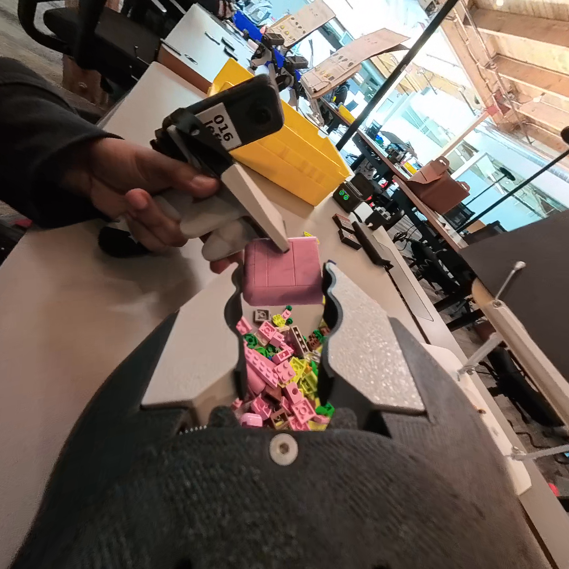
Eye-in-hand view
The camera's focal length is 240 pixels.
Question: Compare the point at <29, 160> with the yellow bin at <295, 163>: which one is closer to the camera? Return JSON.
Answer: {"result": "point at <29, 160>"}

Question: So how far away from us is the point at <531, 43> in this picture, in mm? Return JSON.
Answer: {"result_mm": 3984}

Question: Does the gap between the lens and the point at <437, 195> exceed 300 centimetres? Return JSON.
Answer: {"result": false}

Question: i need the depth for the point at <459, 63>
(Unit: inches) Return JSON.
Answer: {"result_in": 195.7}

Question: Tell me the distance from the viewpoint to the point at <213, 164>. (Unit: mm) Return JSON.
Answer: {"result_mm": 154}

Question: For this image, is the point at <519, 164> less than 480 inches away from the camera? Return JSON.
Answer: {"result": true}

